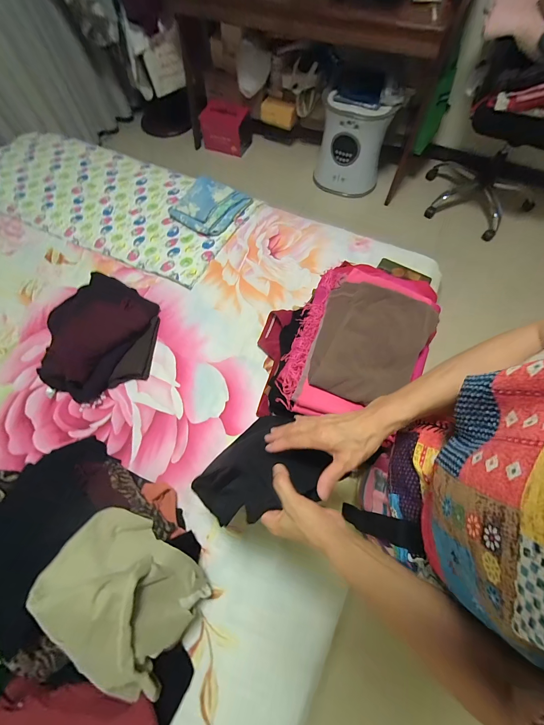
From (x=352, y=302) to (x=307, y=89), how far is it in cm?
171.4

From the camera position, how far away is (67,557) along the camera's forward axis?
45.9 cm

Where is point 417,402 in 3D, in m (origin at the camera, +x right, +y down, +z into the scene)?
(0.176, 0.048, 0.347)

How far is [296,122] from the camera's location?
1.784 meters

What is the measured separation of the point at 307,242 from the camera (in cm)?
94.4

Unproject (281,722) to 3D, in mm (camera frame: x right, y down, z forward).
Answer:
(17, 656, 524)

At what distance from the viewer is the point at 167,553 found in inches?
20.52

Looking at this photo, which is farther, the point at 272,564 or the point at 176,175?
the point at 176,175

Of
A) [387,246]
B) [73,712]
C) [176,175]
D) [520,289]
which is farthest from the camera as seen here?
[520,289]

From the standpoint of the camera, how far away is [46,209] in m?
1.008

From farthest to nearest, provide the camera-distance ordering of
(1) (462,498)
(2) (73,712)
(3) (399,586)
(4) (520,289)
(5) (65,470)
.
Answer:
1. (4) (520,289)
2. (5) (65,470)
3. (2) (73,712)
4. (3) (399,586)
5. (1) (462,498)

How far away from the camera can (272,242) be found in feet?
3.129

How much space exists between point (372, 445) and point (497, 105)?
1.580 metres

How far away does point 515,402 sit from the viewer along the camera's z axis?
241 mm

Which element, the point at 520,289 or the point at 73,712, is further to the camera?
the point at 520,289

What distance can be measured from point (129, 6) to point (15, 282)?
1.604m

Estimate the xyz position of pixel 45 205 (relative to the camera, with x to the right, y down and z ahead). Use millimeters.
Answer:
(-797, -553, 1013)

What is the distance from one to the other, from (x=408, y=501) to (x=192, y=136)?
2468 millimetres

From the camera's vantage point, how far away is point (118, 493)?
1.906ft

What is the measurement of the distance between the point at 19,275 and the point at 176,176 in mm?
641

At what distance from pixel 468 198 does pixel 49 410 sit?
2202 mm

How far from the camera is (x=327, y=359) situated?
1.927ft

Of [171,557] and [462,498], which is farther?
[171,557]
